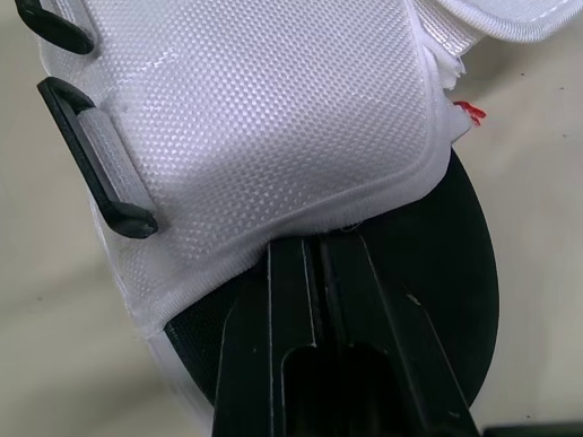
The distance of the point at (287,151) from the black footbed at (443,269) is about 4.8 cm.
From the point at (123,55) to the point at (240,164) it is 3.5 cm.
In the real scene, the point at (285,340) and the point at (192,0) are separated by 7.3 cm, point to point.
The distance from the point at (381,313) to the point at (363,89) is 4.6 cm.
